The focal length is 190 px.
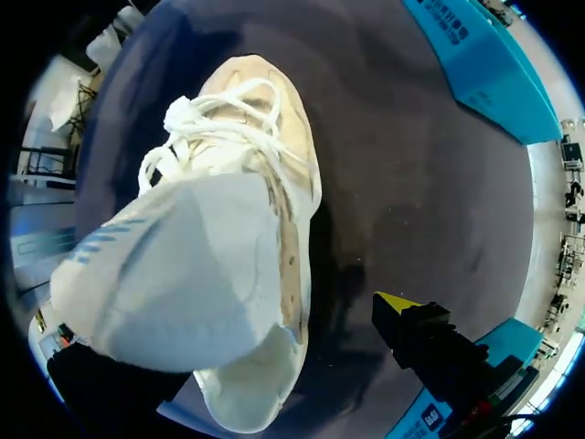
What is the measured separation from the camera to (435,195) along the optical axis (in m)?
0.178

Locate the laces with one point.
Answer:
(215, 113)

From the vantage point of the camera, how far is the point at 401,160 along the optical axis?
0.568 feet

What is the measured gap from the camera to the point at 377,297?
0.336 feet

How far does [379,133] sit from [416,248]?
12.7 centimetres

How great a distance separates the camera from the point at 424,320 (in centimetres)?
6.1

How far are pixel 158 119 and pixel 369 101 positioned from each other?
0.245 metres

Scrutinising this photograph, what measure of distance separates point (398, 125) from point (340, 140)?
0.238ft

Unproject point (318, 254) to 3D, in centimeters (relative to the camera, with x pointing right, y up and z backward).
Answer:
(1.2, -2.8, -17.6)

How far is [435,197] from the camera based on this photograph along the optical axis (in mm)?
179

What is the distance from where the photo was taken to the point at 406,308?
7.8cm

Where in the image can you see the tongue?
(184, 265)

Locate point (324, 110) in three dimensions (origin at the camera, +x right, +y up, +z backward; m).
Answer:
(0.019, 0.113, -0.165)

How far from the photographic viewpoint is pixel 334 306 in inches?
7.14

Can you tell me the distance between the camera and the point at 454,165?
0.177m

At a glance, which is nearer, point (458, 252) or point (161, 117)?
point (161, 117)

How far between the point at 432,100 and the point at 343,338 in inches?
12.38
